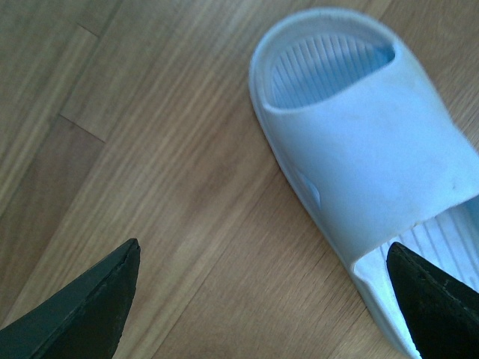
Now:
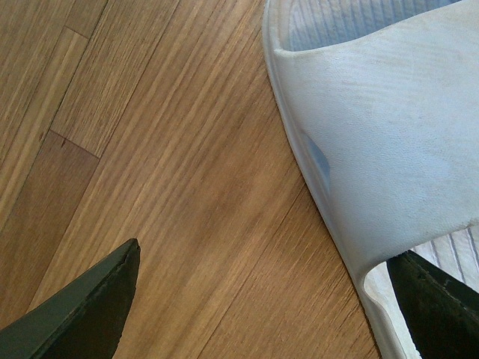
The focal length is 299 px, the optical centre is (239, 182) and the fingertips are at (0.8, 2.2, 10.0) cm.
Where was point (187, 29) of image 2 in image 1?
[187, 38]
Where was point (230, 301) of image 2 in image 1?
[213, 264]
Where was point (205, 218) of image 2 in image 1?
[195, 196]
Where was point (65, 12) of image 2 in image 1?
[77, 11]
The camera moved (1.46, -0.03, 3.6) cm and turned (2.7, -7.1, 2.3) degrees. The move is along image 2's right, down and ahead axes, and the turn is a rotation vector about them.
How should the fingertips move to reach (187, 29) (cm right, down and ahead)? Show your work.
In image 1: (187, 38)
Lens distortion: small
Without the rotation = (187, 38) rotated by (-2.7, 7.1, -2.3) degrees = (220, 58)
Disparity in x = 220 − 187 = 33 px
Pixels from centre = 220 − 239 = -19 px
Depth = (focal length × move right − pixels from centre × move ahead) ÷ disparity = (299 × 1.46 − (-19) × 3.6) ÷ 33 = (436.54 − (-68.4)) ÷ 33 = 504.94 ÷ 33 = 15.3 cm
Right of the camera = (x − centre x) × depth ÷ focal length = (187 − 239) × 15.3 ÷ 299 = -2.7 cm
Down from the camera = (y − centre y) × depth ÷ focal length = (29 − 182) × 15.3 ÷ 299 = -7.8 cm
Offset = (right, down, depth) − fingertips = (-2.7, -7.8, 15.3) − (0.8, 2.2, 10.0) = (-3.5, -10.0, 5.3) cm
Between the fingers? no
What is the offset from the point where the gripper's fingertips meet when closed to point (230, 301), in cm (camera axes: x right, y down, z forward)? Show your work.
In image 1: (213, 264)
Lens distortion: small
Without the rotation = (213, 264) rotated by (-2.7, 7.1, -2.3) degrees = (254, 279)
Disparity in x = 254 − 230 = 24 px
Pixels from centre = 254 − 239 = 15 px
Depth = (focal length × move right − pixels from centre × move ahead) ÷ disparity = (299 × 1.46 − 15 × 3.6) ÷ 24 = (436.54 − 54) ÷ 24 = 382.54 ÷ 24 = 15.9 cm
Right of the camera = (x − centre x) × depth ÷ focal length = (230 − 239) × 15.9 ÷ 299 = -0.5 cm
Down from the camera = (y − centre y) × depth ÷ focal length = (301 − 182) × 15.9 ÷ 299 = 6.3 cm
Offset = (right, down, depth) − fingertips = (-0.5, 6.3, 15.9) − (0.8, 2.2, 10.0) = (-1.3, 4.1, 5.9) cm
Between the fingers? no
